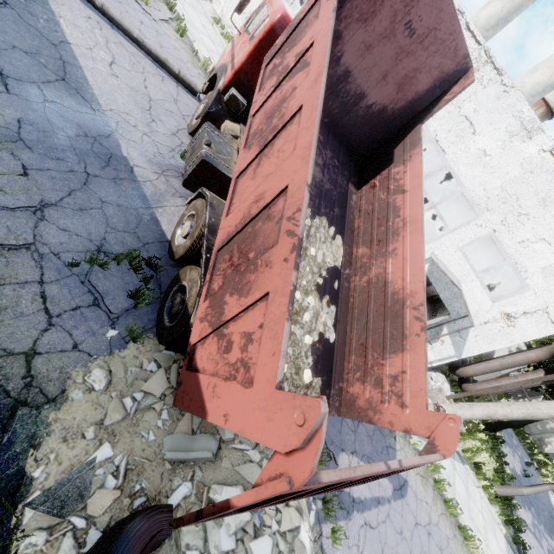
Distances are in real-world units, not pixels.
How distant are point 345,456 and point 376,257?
4.76 meters

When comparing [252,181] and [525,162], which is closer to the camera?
[252,181]

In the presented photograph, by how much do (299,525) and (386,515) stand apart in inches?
166

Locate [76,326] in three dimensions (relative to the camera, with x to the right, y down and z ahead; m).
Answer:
(-2.72, 0.68, 3.76)

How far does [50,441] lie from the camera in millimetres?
3037

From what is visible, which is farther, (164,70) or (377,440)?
(164,70)

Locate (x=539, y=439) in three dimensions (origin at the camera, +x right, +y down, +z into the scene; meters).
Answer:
(25.10, 15.51, 26.47)

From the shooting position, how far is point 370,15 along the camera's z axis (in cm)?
448

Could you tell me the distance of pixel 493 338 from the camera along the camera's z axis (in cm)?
1170

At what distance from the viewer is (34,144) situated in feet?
14.7

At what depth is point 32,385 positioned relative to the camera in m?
3.18

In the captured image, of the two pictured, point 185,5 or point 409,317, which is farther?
point 185,5

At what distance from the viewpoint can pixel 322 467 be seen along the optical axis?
18.9 feet

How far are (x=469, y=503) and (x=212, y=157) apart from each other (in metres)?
14.5

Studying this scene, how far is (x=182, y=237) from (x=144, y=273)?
0.93 m

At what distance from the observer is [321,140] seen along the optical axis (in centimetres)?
550

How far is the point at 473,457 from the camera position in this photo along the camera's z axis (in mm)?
12953

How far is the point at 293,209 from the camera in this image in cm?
260

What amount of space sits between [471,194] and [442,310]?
11.0 meters

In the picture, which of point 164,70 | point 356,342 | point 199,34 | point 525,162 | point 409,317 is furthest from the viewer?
point 199,34

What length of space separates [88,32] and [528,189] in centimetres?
1460

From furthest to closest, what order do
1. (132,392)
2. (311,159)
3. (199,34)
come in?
1. (199,34)
2. (132,392)
3. (311,159)

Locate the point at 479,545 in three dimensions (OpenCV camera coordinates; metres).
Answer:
(6.41, 8.52, 8.78)
